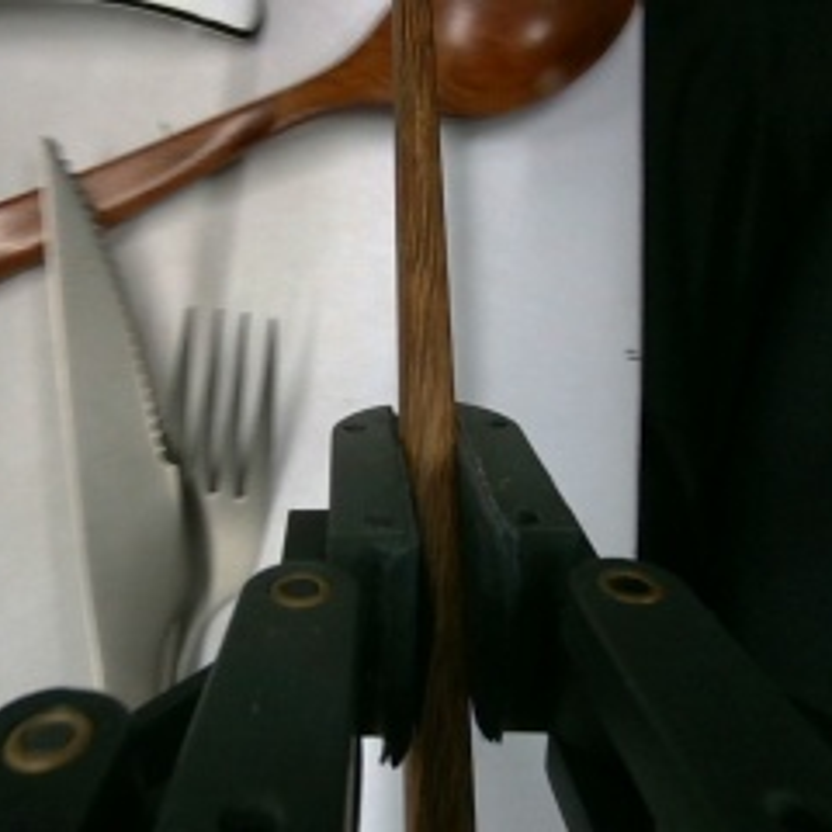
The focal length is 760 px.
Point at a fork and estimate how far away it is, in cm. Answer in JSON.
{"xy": [220, 407], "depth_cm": 16.7}
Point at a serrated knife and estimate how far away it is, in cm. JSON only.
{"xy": [133, 549], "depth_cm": 14.8}
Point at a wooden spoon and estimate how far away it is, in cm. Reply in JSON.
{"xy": [518, 46], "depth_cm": 17.1}
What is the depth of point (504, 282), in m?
0.177
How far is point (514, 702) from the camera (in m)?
0.076
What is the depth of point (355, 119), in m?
0.181
